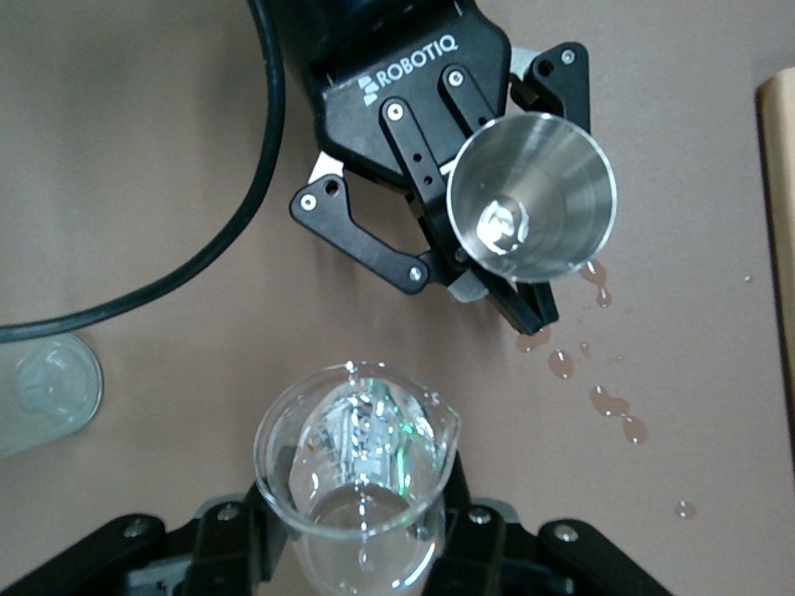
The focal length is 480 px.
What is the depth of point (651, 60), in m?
0.258
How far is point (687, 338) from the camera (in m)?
0.260
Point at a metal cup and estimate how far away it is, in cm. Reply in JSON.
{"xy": [531, 185], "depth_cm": 16.9}
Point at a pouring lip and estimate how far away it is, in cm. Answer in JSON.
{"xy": [420, 505], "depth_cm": 12.5}
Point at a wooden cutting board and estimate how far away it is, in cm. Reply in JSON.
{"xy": [772, 108], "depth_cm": 24.1}
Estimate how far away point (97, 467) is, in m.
0.323
